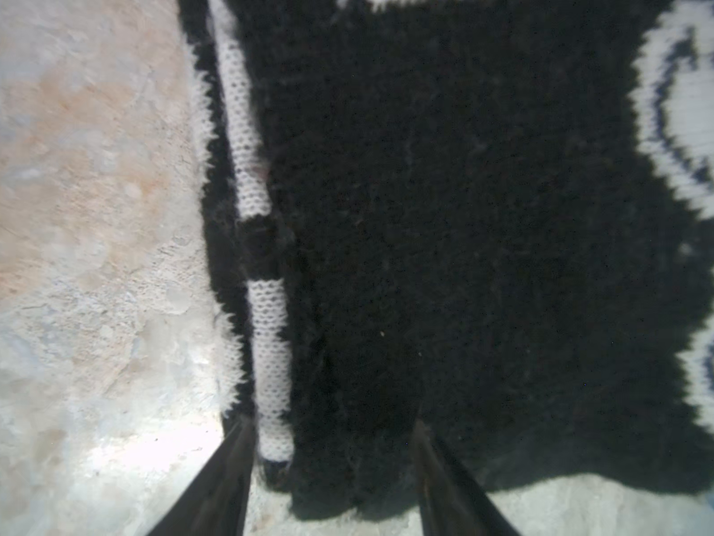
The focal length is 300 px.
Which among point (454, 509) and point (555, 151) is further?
point (555, 151)

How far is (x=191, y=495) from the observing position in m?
0.061

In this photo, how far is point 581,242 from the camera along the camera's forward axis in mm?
115

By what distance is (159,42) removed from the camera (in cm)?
10.8

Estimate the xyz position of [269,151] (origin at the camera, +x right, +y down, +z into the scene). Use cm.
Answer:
(-2.9, -3.5, 9.5)

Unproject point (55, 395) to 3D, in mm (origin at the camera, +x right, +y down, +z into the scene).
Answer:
(-126, 50, 118)

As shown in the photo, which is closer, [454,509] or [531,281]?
[454,509]

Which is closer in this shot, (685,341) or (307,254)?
(307,254)

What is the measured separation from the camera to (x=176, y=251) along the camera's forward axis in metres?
0.121

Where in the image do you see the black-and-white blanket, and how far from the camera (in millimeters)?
[486, 232], 109 millimeters

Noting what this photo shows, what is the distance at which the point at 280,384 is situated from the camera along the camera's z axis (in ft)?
0.328

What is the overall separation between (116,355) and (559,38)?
20.3 cm

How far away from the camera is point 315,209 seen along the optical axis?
95mm

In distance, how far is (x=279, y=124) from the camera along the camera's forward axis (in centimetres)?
9.4

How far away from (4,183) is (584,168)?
212mm

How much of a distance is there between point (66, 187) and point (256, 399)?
10.4cm

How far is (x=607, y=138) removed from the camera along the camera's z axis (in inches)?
4.51

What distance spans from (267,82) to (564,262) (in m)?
0.118
